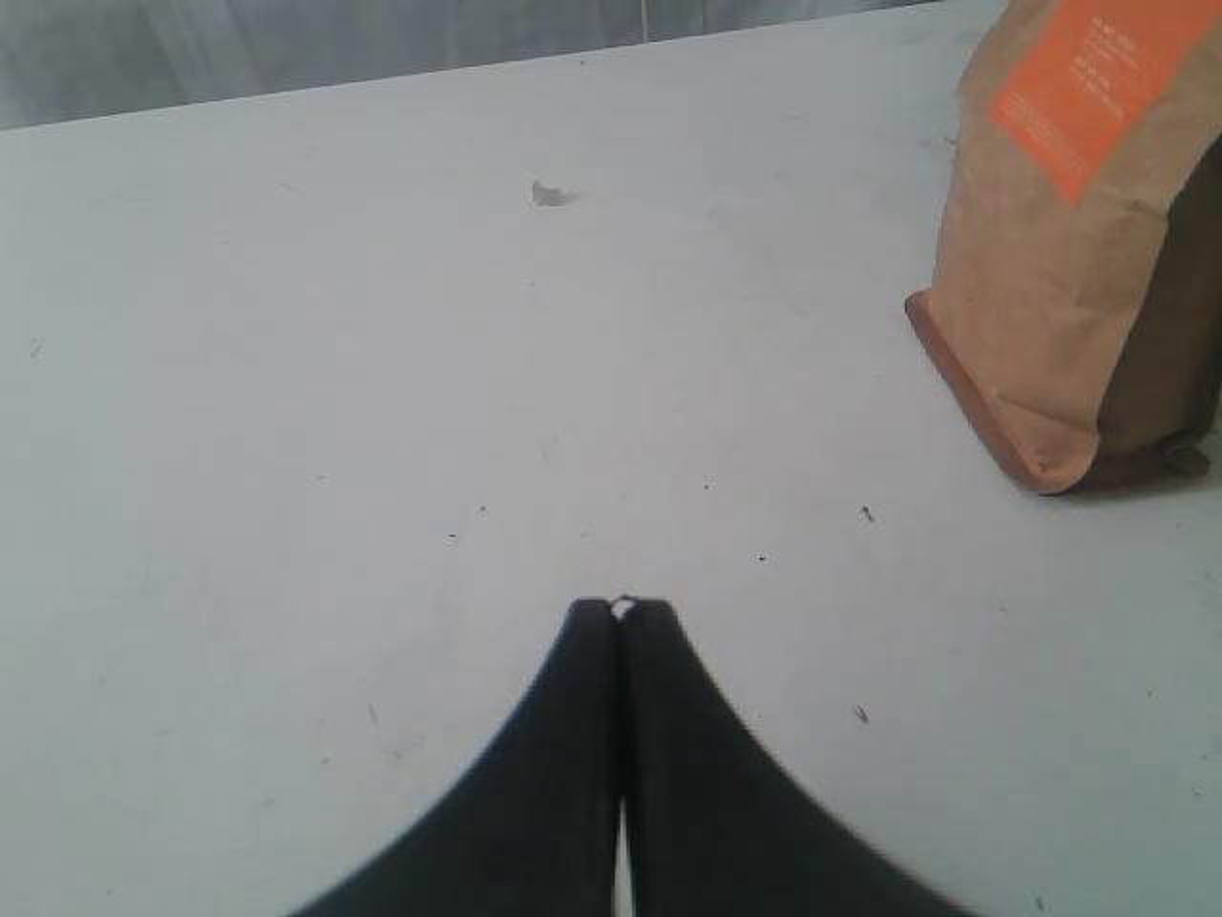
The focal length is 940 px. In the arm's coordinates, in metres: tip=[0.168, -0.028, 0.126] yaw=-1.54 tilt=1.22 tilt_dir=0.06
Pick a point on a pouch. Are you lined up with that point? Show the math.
Pouch: pixel (1079, 228)
Going straight down, the gripper lands: below the picture
Offset right in the picture ≈ 0.130 m
Offset up in the picture ≈ 0.173 m
Picture right, in the arm's axes = (cos(yaw), sin(yaw)) = (cos(-1.54), sin(-1.54)) = (0.031, -1.000)
Picture up, in the arm's axes = (-sin(yaw), cos(yaw)) = (1.000, 0.031)
Move = offset right × picture right + offset up × picture up = 0.130 × (0.031, -1.000) + 0.173 × (1.000, 0.031) = (0.177, -0.125) m
New position = tip + move = (0.168, -0.028) + (0.177, -0.125) = (0.345, -0.153) m
Length of the move = √(0.177² + (-0.125)²) = 0.217 m
Lined up (within 0.02 m)? 0.217 ≥ 0.02, so no
